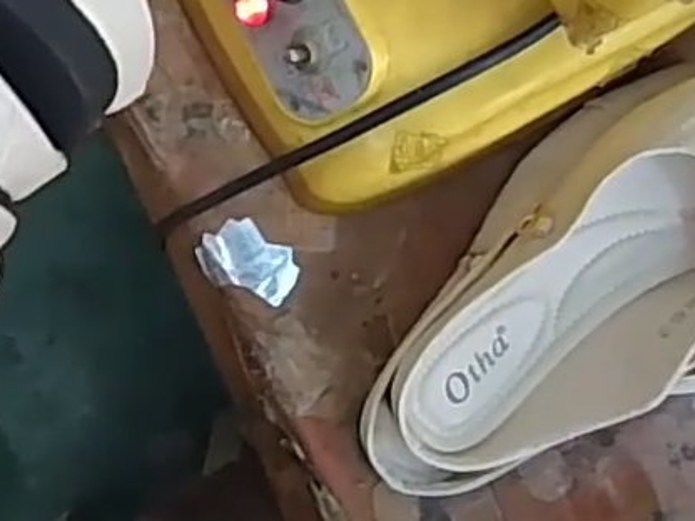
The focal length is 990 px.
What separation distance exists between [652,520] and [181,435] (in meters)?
0.744

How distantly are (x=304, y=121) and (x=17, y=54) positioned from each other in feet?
0.674

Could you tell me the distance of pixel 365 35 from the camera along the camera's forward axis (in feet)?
1.235

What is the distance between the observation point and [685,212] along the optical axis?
0.422m

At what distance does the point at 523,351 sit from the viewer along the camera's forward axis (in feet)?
1.388

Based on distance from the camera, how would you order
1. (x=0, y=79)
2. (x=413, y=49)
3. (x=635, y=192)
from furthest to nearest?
(x=635, y=192), (x=413, y=49), (x=0, y=79)

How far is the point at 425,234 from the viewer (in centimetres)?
44.9

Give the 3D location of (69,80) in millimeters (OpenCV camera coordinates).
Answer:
(-58, -37, 209)

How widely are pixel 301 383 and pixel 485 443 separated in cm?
8.6

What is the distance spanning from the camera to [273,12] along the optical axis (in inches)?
15.28

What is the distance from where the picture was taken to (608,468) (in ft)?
1.522

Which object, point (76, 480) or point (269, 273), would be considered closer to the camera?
point (269, 273)

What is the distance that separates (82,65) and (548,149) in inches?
10.43

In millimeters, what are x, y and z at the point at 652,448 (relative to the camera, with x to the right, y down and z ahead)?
(144, 89, 467)

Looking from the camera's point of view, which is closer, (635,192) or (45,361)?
(635,192)

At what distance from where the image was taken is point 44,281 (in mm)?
1114

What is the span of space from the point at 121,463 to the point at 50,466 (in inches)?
3.05

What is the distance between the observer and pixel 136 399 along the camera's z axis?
3.716 ft

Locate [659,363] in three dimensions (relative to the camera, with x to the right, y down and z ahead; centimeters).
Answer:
(12.7, 4.2, 40.1)

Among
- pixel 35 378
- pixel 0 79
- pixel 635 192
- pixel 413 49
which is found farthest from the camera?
pixel 35 378

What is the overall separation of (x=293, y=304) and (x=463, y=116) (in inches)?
4.67

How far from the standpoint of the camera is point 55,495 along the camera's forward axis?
1.124m

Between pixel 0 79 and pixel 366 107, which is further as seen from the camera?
pixel 366 107
